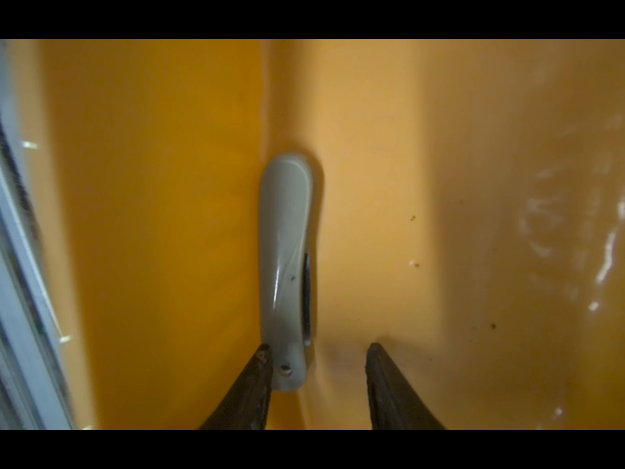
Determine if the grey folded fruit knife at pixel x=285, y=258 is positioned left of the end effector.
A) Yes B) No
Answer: A
